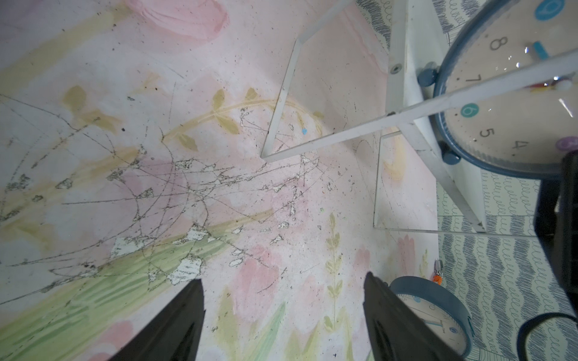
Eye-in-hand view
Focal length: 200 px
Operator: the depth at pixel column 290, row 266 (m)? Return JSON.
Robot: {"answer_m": 0.258}
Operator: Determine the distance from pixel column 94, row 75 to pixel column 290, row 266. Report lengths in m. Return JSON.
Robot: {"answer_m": 0.259}
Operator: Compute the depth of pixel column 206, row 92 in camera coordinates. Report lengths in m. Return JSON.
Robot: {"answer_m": 0.216}
